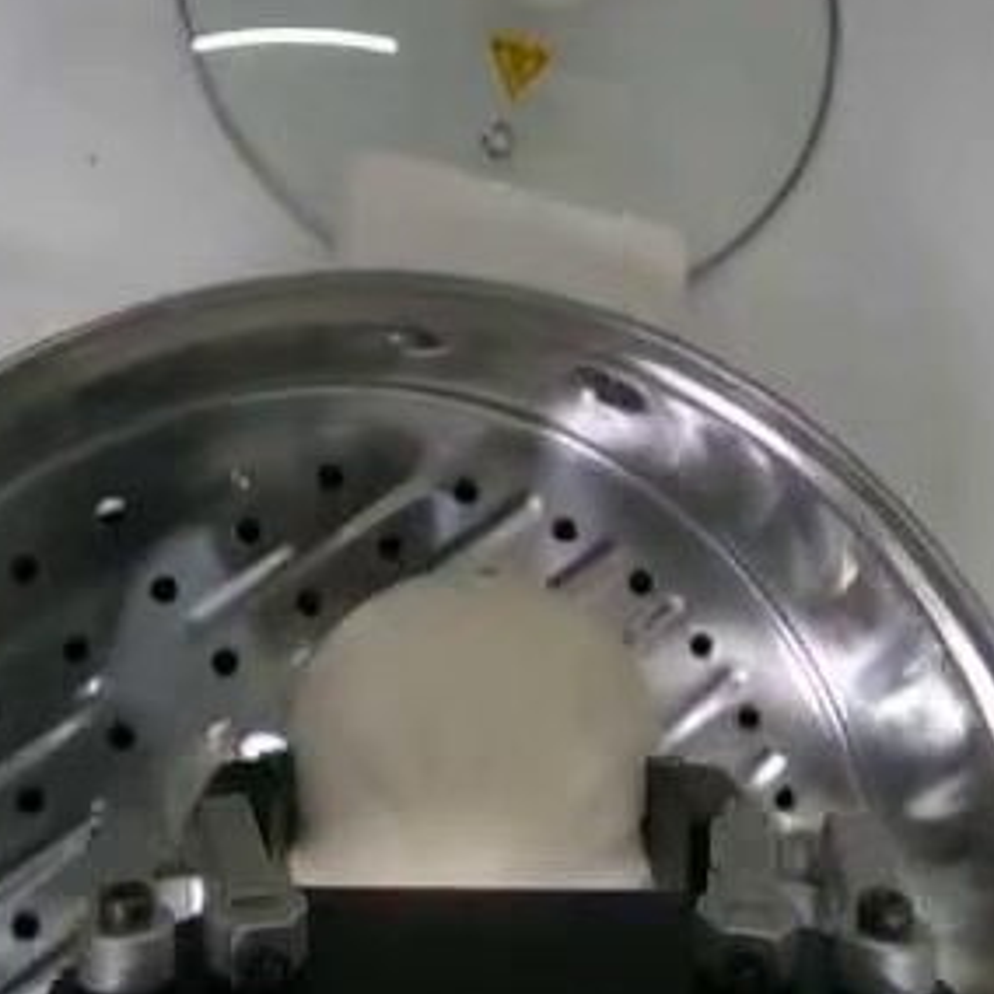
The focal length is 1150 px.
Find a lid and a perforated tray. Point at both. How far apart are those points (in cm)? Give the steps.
Lid: pixel (505, 1), depth ≈ 48.6 cm
Perforated tray: pixel (33, 806), depth ≈ 26.6 cm
Difference in the image plane ≈ 31.2 cm
Depth difference = 48.6 - 26.6 = 22.0 cm
Straight-line distance = √(difference in the image plane² + depth difference²) = √(31.2² + 22.0²) = 38.2 cm
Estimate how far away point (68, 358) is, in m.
0.21
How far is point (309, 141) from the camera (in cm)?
46.1
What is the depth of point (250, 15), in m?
0.46
